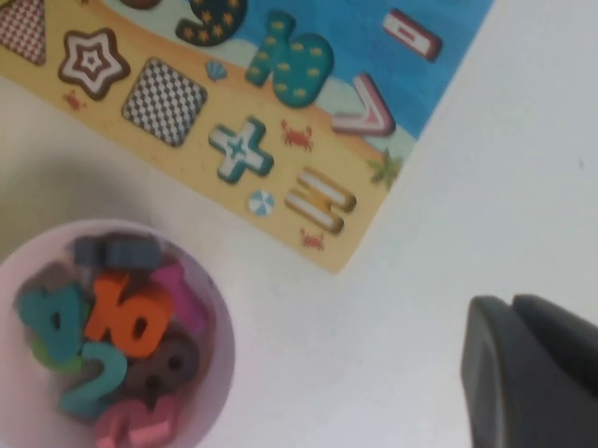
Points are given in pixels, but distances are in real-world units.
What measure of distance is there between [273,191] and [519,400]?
247mm

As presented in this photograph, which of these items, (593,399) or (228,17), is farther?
(228,17)

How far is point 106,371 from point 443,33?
259mm

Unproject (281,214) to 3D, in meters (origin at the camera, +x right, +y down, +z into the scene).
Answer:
(-0.005, -0.009, 0.315)

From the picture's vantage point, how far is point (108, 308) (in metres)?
0.292

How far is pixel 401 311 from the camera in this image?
32.8 cm

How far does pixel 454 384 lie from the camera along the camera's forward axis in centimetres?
33.4

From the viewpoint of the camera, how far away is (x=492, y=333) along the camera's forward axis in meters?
0.098

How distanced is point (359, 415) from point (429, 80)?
19.6 centimetres

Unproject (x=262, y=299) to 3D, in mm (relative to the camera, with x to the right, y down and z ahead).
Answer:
(-17, 39, 321)

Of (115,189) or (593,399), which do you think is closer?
(593,399)

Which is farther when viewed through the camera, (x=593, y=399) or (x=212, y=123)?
(x=212, y=123)

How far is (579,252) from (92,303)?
27.8 centimetres

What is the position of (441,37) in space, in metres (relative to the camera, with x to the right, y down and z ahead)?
(0.083, -0.107, 0.316)

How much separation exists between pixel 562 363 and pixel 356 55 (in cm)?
25.4

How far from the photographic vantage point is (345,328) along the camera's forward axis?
1.070ft

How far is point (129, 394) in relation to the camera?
0.985ft

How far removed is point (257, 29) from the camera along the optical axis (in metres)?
0.307

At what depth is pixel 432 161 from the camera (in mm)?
324

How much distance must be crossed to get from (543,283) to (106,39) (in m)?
0.281

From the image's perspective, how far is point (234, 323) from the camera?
12.60 inches
